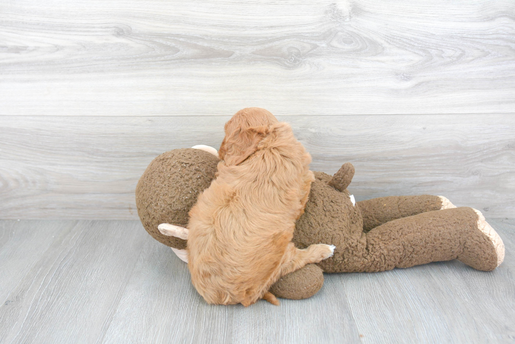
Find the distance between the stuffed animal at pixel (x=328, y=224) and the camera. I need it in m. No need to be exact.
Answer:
0.71 m.
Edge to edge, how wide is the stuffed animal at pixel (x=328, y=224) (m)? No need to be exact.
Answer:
0.21 m.
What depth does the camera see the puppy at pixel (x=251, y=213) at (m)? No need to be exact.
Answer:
0.63 m.
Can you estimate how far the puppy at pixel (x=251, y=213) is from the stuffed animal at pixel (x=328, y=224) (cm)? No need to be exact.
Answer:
15 cm.
